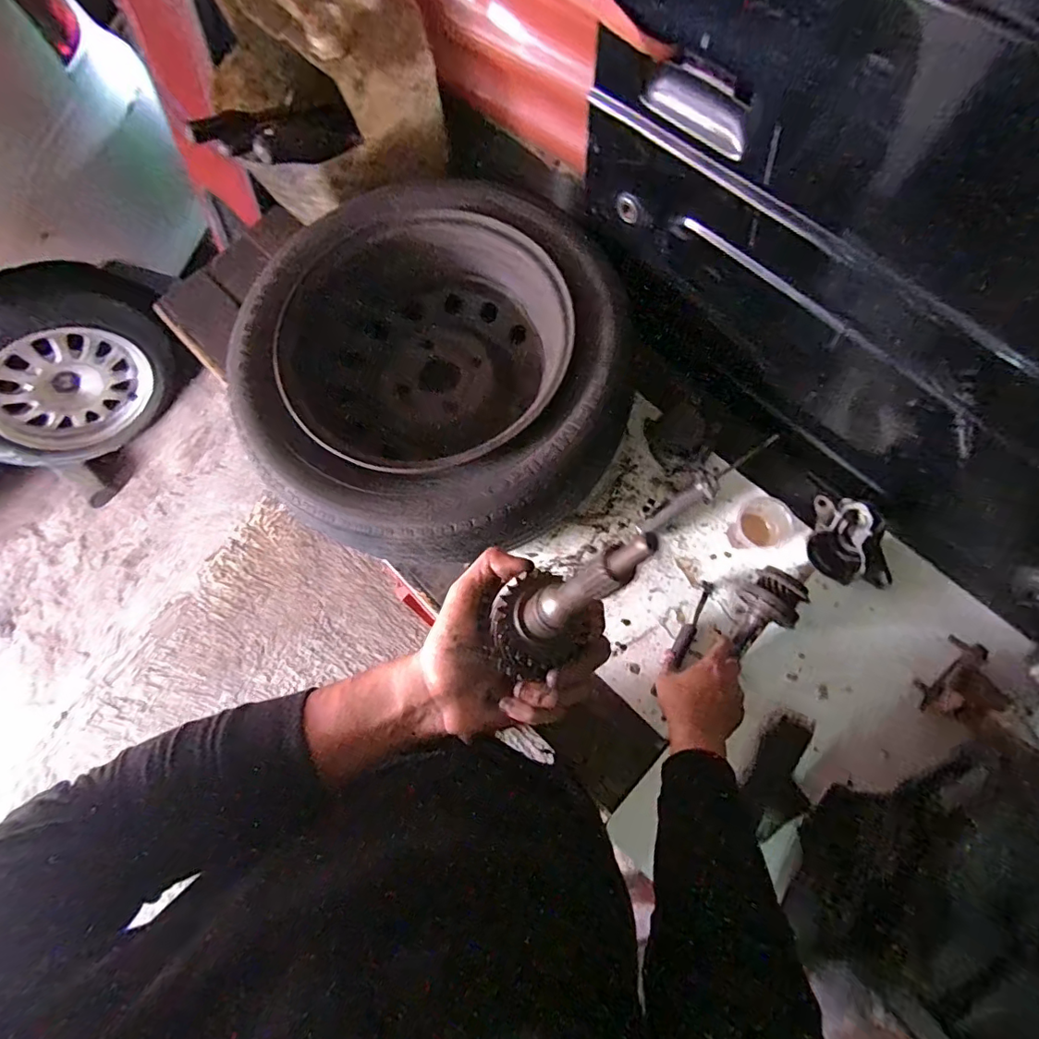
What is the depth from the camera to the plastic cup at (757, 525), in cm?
72.2
